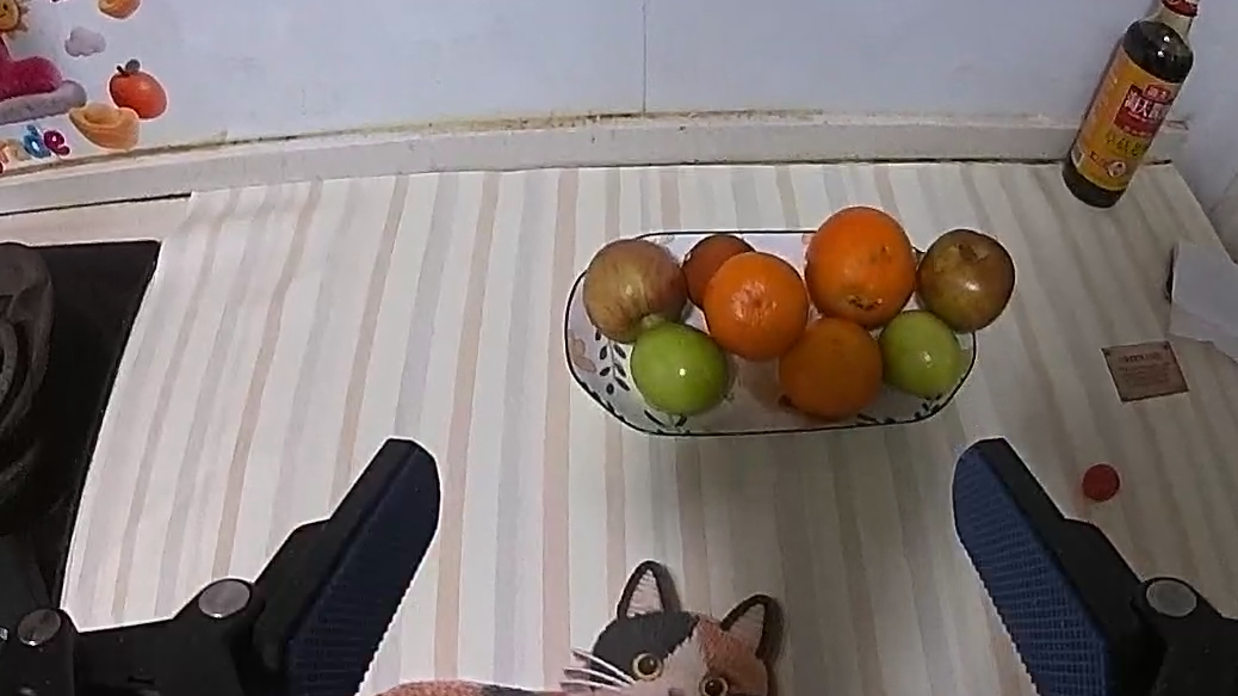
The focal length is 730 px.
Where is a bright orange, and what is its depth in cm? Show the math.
Position in the image: (756, 296)
Opposite edges: (717, 268), (793, 344)
Size in pixels = √((793 - 717)² + (344 - 268)²) = 107 px
True size ≈ 6.3 cm
Depth = focal length · true size / size in pixels = 730 · 6.3 / 107 = 43.0 cm
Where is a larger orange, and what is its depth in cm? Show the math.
Position in the image: (862, 264)
Opposite edges: (861, 207), (861, 325)
Size in pixels = 325 - 207 = 118 px
True size ≈ 7.7 cm
Depth = focal length · true size / size in pixels = 730 · 7.7 / 118 = 47.6 cm
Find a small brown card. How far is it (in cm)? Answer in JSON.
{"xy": [1147, 371], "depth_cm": 48.7}
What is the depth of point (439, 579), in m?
0.38
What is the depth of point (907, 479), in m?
0.43
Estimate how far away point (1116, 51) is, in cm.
51.9
